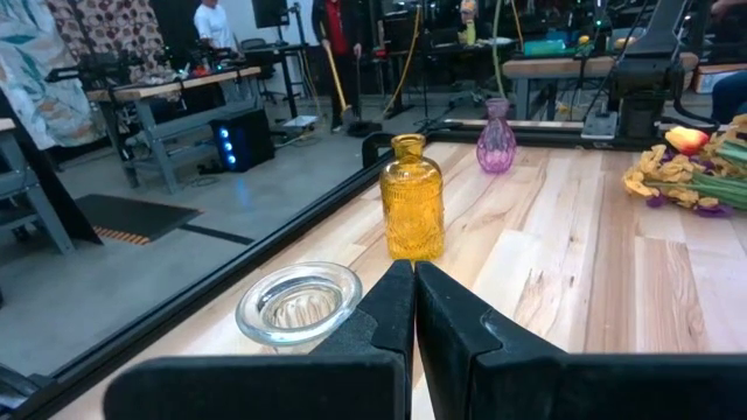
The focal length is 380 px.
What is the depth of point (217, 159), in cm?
367.7
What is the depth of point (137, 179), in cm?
352.1
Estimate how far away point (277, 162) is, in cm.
369.7
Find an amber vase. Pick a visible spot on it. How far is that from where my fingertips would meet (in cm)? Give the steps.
Where the fingertips would meet: at (412, 279), depth: about 11.0 cm
Amber vase: at (411, 175), depth: about 36.7 cm
Forward = object depth - fingertip depth = 36.7 - 11.0 = 25.7 cm
Right of the fingertips: about 2.3 cm
Down from the fingertips: about -5.6 cm
Distance = sqrt(forward^2 + right^2 + down^2) = sqrt(25.7^2 + 2.3^2 + (-5.6)^2) = 26.4 cm
